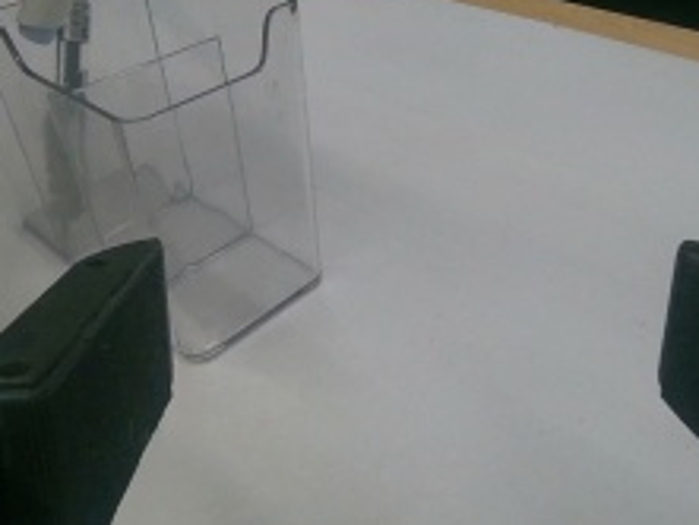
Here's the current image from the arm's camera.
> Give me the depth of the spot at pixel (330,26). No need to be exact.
0.45 m
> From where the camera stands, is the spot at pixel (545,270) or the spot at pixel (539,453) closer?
the spot at pixel (539,453)
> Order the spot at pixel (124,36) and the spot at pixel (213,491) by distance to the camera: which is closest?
the spot at pixel (213,491)
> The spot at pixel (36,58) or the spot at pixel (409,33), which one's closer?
the spot at pixel (36,58)
